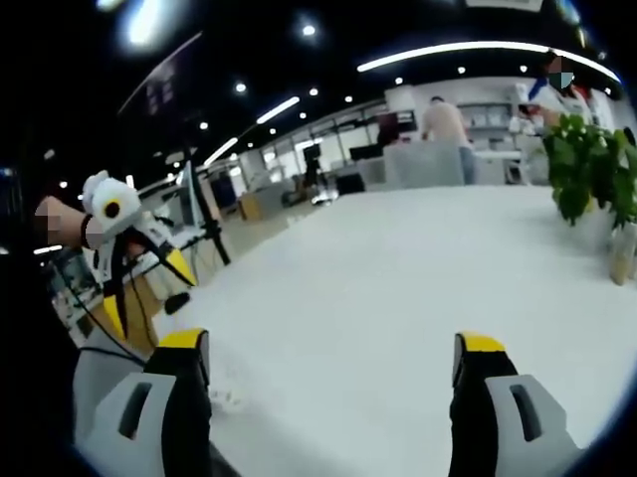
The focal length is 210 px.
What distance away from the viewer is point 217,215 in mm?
5133

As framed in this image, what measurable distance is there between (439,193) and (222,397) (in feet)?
3.318

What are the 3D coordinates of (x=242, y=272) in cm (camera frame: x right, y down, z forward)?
(-26.1, 9.5, 60.0)

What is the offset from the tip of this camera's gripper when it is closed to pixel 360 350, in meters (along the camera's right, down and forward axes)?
(0.032, 0.091, 0.127)

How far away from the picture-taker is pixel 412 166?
101.4cm

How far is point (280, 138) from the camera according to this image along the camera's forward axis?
5510mm

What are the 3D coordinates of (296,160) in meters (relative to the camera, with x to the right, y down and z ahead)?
(-0.878, -2.226, 5.442)

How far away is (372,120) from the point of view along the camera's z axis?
15.567ft

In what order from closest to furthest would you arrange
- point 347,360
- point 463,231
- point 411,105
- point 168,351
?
point 168,351 → point 347,360 → point 463,231 → point 411,105

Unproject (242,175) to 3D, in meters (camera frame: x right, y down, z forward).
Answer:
(-2.347, -1.817, 5.246)

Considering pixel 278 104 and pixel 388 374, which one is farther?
pixel 278 104

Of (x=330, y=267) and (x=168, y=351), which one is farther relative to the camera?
(x=330, y=267)

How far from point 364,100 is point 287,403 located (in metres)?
5.958

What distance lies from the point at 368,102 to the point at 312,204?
3.110 meters

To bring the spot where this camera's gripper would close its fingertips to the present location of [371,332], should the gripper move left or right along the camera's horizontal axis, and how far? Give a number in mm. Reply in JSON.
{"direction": "right", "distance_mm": 51}

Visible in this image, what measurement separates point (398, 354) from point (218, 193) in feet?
19.416

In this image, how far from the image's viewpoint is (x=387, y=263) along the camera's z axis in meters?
0.441

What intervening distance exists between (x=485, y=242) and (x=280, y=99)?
487.8 cm

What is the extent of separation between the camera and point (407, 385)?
18.5 centimetres

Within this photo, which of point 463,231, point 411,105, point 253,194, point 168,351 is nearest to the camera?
point 168,351

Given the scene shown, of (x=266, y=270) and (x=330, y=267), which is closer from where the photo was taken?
(x=330, y=267)

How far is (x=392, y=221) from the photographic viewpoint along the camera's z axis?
670 millimetres

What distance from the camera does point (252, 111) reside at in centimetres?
393.0

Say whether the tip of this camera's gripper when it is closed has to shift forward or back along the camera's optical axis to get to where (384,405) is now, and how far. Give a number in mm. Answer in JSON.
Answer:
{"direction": "forward", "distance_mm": 41}

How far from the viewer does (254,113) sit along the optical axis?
4063mm

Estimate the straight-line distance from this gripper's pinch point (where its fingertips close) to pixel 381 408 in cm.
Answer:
13.6

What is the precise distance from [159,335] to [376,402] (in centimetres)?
51.8
